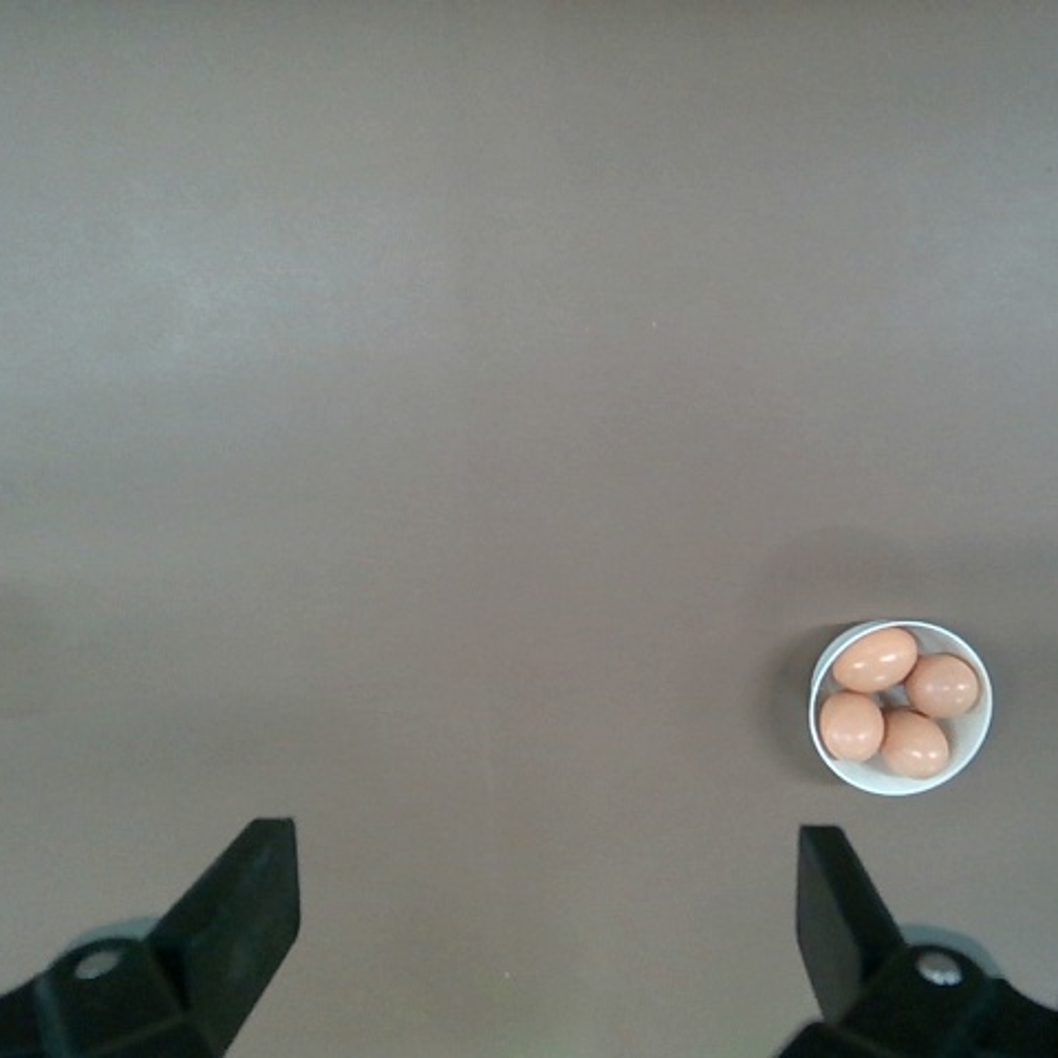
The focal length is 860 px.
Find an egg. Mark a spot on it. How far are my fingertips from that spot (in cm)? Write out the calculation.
Where the fingertips would meet: pixel (555, 843), depth ≈ 16.4 cm
Egg: pixel (882, 655), depth ≈ 55.0 cm
Forward = object depth − fingertip depth = 55.0 − 16.4 = 38.6 cm
Right of the fingertips ≈ 18.6 cm
Down from the fingertips ≈ 2.0 cm
Total distance = √(forward² + right² + down²) = √(38.6² + 18.6² + 2.0²) = 42.9 cm
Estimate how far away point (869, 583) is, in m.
0.582
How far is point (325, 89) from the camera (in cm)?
52.8
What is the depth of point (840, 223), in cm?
54.1
